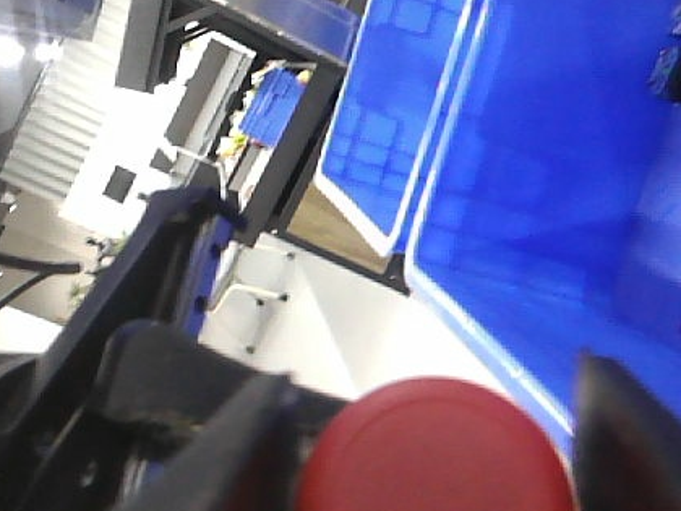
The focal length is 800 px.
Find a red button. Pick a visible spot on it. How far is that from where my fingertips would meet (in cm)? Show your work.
Where the fingertips would meet: at (438, 424), depth ≈ 11.7 cm
Red button: at (435, 500), depth ≈ 10.1 cm
Ahead = object depth - fingertip depth = 10.1 - 11.7 = -1.6 cm
Right of the fingertips ≈ -0.1 cm
Down from the fingertips ≈ 0.5 cm
Total distance = √(ahead² + right² + down²) = √((-1.6)² + (-0.1)² + 0.5²) = 1.7 cm
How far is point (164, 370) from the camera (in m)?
0.168
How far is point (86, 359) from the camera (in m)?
0.180
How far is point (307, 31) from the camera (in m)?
1.019
